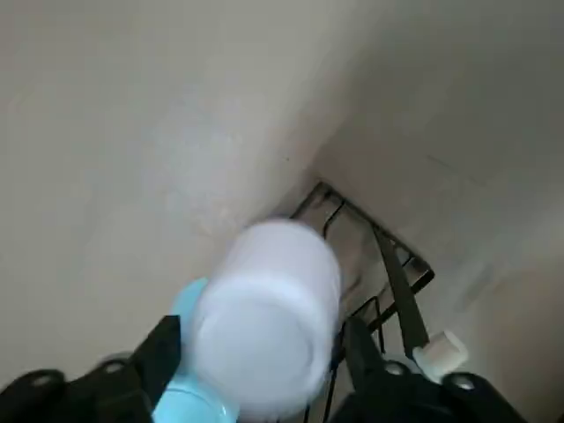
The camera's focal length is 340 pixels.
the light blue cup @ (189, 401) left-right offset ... 0.037m to the left
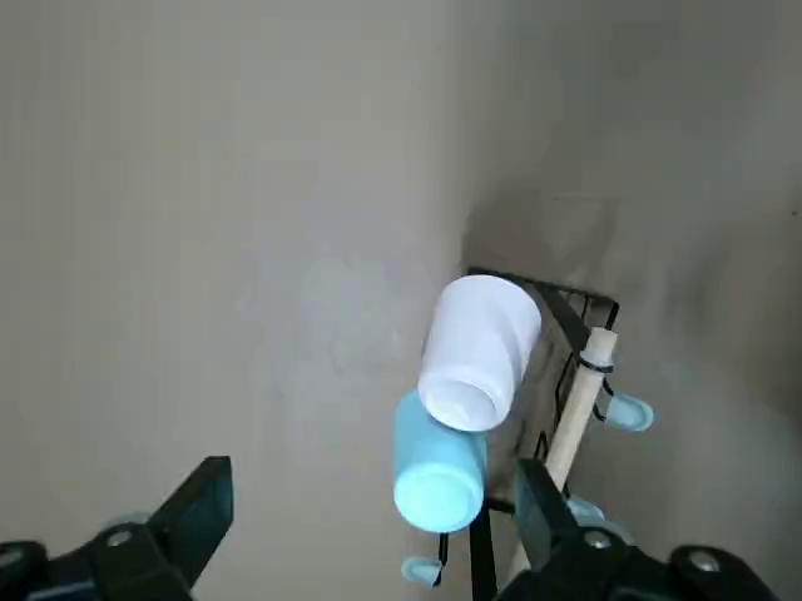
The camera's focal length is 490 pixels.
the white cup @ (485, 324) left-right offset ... 0.057m to the right
